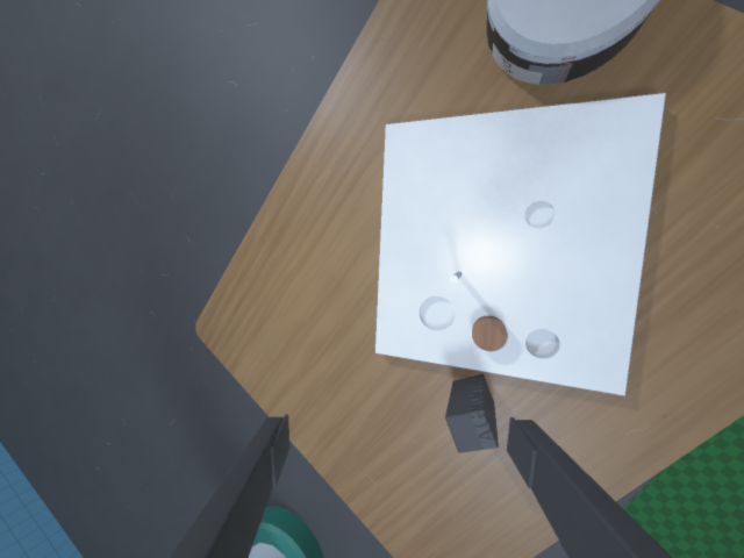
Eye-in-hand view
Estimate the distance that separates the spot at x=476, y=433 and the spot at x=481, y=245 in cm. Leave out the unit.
11.2
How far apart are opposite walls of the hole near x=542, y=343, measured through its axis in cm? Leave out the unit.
1.9
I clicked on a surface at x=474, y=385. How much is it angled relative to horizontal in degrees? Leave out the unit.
90
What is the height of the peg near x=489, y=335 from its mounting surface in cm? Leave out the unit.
1.0
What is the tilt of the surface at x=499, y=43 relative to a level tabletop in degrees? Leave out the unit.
90
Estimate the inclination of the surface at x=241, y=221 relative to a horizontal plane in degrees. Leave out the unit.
0
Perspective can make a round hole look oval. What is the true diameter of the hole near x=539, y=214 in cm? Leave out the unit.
1.7
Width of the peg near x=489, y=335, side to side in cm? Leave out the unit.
2.1
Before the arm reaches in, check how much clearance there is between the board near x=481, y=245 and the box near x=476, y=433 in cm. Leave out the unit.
0.5
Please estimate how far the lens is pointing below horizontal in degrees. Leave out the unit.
69
